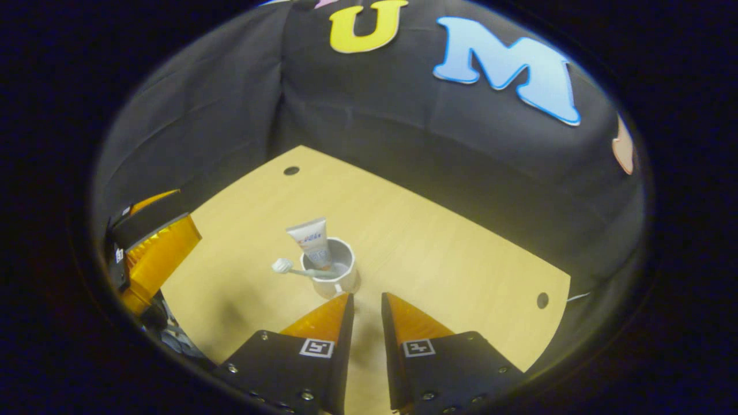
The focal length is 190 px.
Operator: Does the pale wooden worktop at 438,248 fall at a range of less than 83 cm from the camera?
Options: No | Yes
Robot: Yes
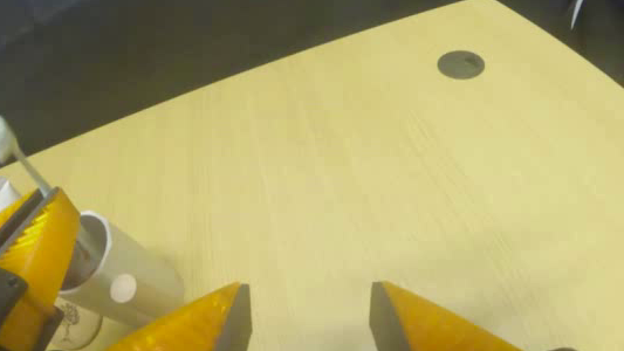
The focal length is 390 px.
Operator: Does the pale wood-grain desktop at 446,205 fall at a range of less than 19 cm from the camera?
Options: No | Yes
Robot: No
